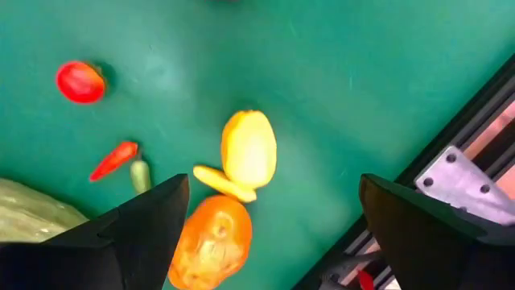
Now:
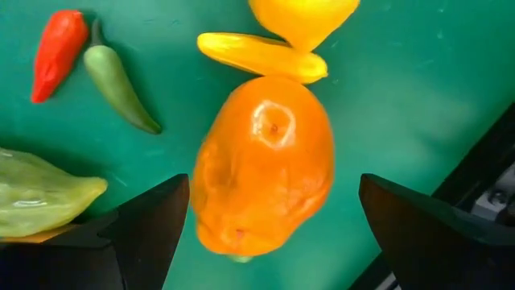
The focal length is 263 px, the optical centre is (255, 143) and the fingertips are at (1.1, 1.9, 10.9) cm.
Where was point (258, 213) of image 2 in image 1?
[207, 269]
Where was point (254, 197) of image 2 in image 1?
[207, 261]
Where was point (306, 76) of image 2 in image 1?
[244, 199]
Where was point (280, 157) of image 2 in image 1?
[222, 243]
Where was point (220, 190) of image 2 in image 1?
[189, 254]
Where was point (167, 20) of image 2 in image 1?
[181, 154]
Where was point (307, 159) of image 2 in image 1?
[235, 245]
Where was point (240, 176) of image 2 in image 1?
[201, 249]
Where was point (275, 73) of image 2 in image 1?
[229, 194]
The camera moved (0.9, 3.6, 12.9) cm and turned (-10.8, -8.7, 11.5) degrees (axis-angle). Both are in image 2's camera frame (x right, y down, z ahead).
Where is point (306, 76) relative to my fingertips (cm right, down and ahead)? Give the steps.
In image 1: (244, 199)
Lens distortion: small
With the camera's turn undone = (244, 199) rotated by (10.8, 8.7, -11.5) degrees = (290, 146)
Shift in y = 146 - 76 = 70 px
Pixels from centre = 146 - 143 = 3 px
Depth = (focal length · move down - pixels from centre · move ahead) / shift = (263 · 3.6 - 3 · 12.9) / 70 = (946.8 - 38.7) / 70 = 908.1 / 70 = 13.0 cm
Right of the camera = (x - centre x) · depth / focal length = (306 - 255) · 13.0 / 263 = 2.5 cm
Down from the camera = (y - centre y) · depth / focal length = (76 - 143) · 13.0 / 263 = -3.3 cm
From the fingertips = (right, down, depth) - fingertips = (2.5, -3.3, 13.0) - (1.1, 1.9, 10.9) = (1.4, -5.2, 2.1) cm
If I closed now, would that point be between the fingertips? no
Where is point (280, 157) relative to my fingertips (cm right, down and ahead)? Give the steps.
In image 1: (222, 243)
Lens distortion: small
With the camera's turn undone = (222, 243) rotated by (10.8, 8.7, -11.5) degrees = (277, 190)
Shift in y = 190 - 157 = 33 px
Pixels from centre = 190 - 143 = 47 px
Depth = (focal length · move down - pixels from centre · move ahead) / shift = (263 · 3.6 - 47 · 12.9) / 33 = (946.8 - 606.3) / 33 = 340.5 / 33 = 10.3 cm
Right of the camera = (x - centre x) · depth / focal length = (280 - 255) · 10.3 / 263 = 1.0 cm
Down from the camera = (y - centre y) · depth / focal length = (157 - 143) · 10.3 / 263 = 0.5 cm
From the fingertips = (right, down, depth) - fingertips = (1.0, 0.5, 10.3) - (1.1, 1.9, 10.9) = (-0.1, -1.4, -0.6) cm
If I closed now, would that point be between the fingertips? maybe
